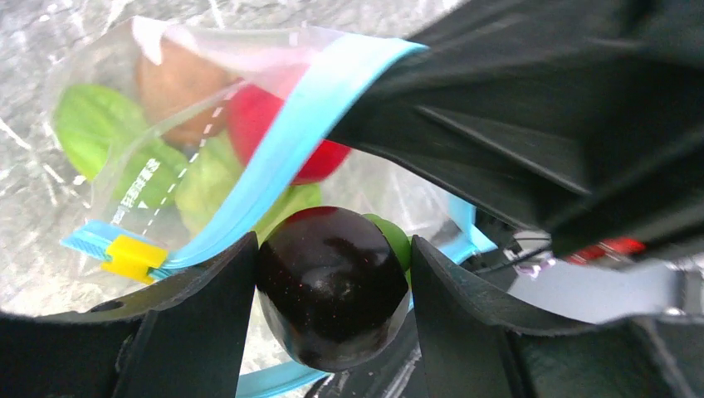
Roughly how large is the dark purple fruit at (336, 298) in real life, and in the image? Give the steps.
True size ≈ 6.0 cm
Endpoints: (294, 214), (367, 360)
Size in the image = √((367 − 294)² + (360 − 214)²) = 163 px
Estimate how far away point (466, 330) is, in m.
0.077
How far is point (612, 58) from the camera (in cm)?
6.3
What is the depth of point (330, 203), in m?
0.351
